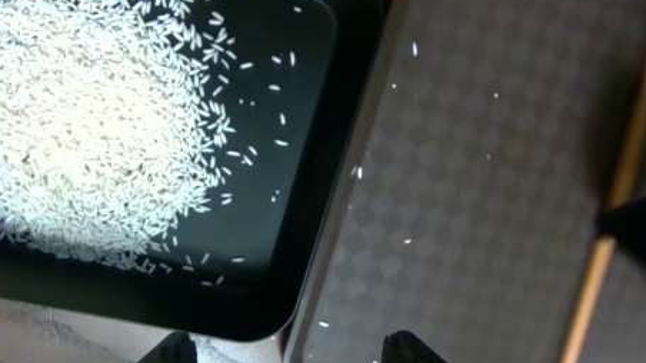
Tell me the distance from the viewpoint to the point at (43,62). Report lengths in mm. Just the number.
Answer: 214
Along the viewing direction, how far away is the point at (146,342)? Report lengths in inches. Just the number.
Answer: 10.0
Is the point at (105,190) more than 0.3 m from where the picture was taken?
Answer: no
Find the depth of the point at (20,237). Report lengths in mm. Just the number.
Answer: 226
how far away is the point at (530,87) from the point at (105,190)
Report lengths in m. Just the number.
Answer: 0.247
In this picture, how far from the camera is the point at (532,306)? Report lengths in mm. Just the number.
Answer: 313
